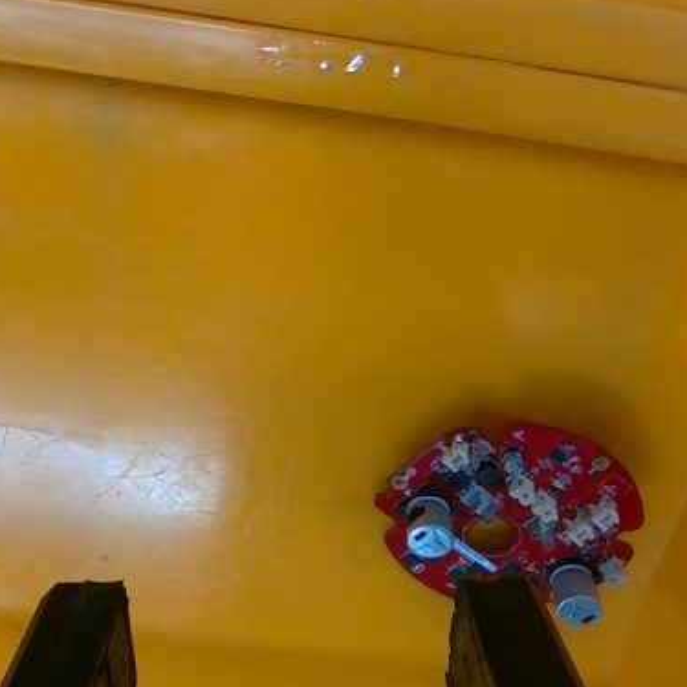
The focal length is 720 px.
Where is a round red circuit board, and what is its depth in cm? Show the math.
Location: (546, 497)
Edge pixels: (383, 512), (642, 512)
Size in pixels = 642 − 383 = 259 px
Actual size ≈ 9.1 cm
Depth = focal length × actual size ÷ size in pixels = 720 × 9.1 ÷ 259 = 25.3 cm
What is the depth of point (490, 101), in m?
0.156
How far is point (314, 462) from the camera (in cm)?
26.5
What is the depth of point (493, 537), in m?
0.268
